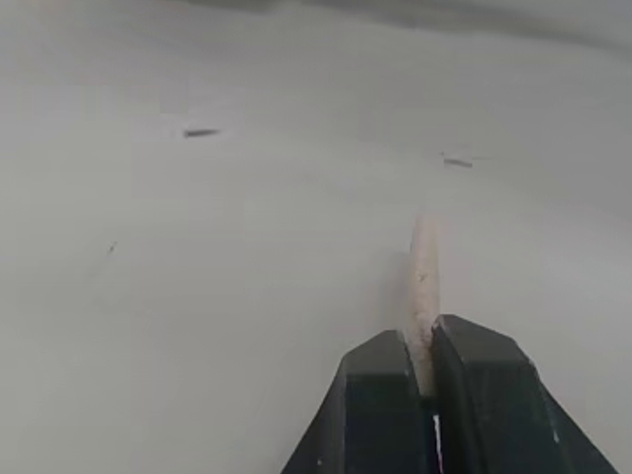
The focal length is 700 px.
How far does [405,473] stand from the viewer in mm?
63

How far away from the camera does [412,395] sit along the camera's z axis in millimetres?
73

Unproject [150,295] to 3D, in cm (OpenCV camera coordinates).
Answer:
(-3.2, 1.2, 13.9)

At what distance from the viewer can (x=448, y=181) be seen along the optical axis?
0.166m

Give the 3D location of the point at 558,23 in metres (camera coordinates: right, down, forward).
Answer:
(0.081, -0.071, 0.232)

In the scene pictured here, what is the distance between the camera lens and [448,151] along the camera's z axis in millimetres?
175

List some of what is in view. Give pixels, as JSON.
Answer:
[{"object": "lace", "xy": [421, 276]}]

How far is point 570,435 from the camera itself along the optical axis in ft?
0.220

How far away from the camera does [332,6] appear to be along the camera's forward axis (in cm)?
23.5

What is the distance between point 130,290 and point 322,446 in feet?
0.264

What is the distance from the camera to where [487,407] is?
6.8 cm

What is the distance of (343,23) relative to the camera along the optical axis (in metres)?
0.227
